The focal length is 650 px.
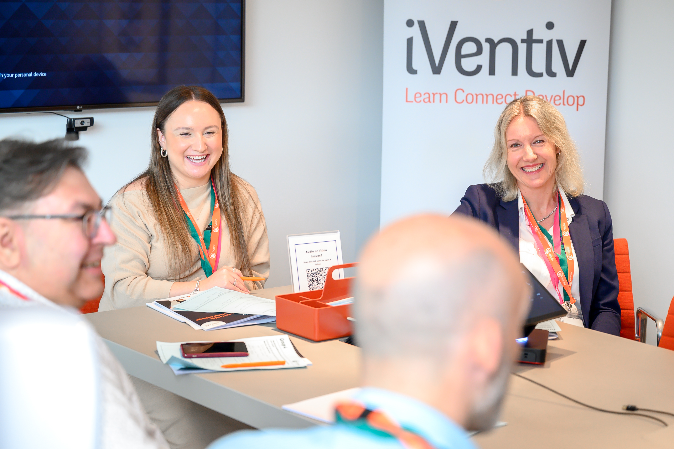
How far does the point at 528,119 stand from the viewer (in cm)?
291

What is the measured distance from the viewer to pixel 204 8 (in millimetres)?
3943

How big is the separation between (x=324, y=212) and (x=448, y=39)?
1.51m

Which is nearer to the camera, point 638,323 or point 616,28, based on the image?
point 638,323

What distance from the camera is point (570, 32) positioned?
4078mm

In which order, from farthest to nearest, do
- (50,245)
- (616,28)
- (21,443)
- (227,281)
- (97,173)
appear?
(616,28), (97,173), (227,281), (50,245), (21,443)

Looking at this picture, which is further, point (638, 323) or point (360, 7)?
point (360, 7)

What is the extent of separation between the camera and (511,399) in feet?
5.11

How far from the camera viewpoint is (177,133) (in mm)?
2826

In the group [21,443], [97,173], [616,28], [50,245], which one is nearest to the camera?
[21,443]

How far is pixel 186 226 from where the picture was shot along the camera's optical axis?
273 cm

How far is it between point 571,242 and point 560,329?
0.71m

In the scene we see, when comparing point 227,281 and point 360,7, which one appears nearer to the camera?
point 227,281

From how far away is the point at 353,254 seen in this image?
16.5ft

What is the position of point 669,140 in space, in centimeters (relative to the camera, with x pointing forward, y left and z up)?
(418, -214, 54)

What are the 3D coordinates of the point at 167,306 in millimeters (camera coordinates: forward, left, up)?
(2285, 596, -289)

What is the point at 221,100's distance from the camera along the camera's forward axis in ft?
13.4

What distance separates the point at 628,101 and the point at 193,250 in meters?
3.12

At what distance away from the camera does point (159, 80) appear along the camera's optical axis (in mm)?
3783

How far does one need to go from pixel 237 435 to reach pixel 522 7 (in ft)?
12.8

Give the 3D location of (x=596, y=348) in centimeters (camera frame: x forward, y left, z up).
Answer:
(196, -78, -38)

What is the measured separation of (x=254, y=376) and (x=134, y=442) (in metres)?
0.56

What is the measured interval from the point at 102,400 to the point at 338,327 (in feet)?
3.32
